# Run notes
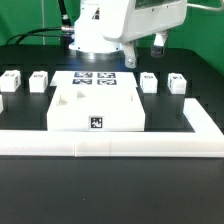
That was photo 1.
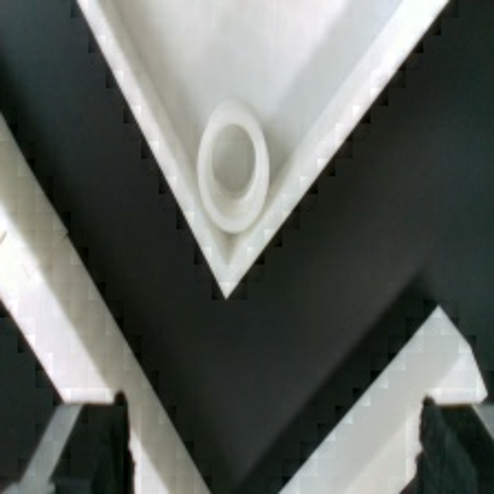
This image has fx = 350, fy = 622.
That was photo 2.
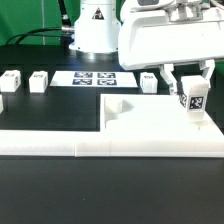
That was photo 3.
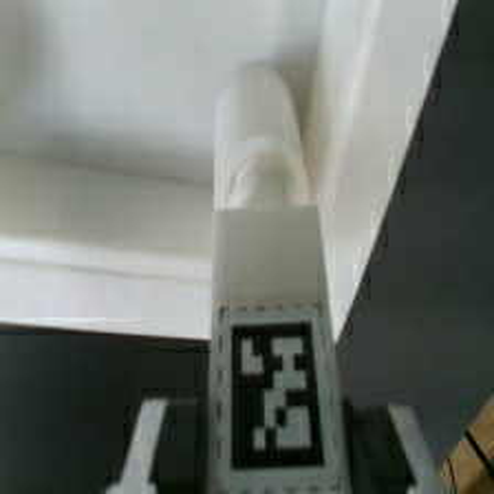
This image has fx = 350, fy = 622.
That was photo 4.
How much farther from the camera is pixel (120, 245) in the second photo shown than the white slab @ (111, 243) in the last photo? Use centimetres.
6.1 cm

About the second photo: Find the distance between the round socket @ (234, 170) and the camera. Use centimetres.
approximately 18.5 cm

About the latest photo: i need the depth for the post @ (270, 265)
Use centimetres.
approximately 8.2 cm

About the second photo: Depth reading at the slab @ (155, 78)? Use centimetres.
approximately 17.5 cm

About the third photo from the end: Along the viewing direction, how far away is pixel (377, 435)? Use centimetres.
approximately 19.0 cm

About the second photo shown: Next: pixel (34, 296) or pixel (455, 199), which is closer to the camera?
pixel (34, 296)

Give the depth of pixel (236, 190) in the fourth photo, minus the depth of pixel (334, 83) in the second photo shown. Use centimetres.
-7.5 cm

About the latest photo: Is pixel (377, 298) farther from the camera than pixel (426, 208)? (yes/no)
yes

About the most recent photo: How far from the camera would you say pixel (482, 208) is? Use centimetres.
approximately 17.0 cm

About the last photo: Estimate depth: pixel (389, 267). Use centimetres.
approximately 18.2 cm

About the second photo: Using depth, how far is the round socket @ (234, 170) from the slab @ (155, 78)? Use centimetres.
approximately 4.8 cm

